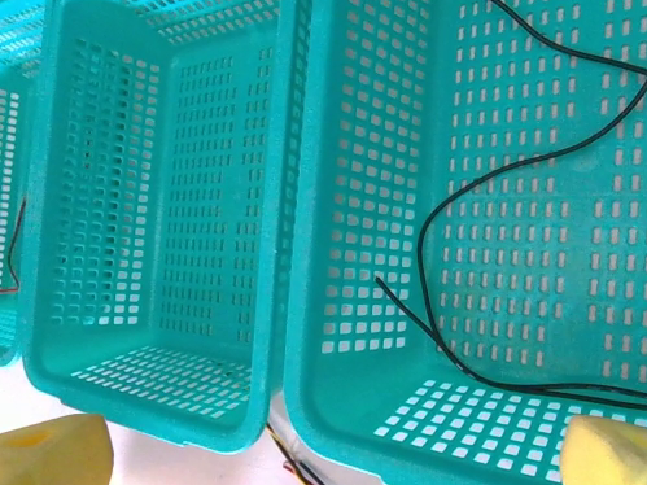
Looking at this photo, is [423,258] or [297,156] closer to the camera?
[297,156]

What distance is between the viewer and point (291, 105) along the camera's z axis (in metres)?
0.294

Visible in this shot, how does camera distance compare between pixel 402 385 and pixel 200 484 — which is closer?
pixel 402 385

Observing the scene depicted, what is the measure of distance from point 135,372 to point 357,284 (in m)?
0.217

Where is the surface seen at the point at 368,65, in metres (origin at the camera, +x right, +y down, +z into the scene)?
(0.027, -0.106, 0.308)

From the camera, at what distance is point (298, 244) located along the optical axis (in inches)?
11.01

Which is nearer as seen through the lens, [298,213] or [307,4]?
[298,213]

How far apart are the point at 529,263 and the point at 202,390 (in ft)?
0.786

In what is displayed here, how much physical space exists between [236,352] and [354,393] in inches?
6.45

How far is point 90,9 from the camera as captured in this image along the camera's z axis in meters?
0.443

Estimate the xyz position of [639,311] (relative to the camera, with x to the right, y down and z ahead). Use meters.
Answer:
(0.175, 0.038, 0.276)

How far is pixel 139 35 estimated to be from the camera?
47.4cm

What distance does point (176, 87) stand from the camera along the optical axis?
49.9 centimetres

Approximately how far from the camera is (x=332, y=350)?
288mm

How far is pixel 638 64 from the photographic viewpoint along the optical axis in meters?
0.288

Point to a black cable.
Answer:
(422,260)

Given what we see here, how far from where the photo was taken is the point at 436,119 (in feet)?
1.148

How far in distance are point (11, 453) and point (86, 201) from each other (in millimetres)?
419
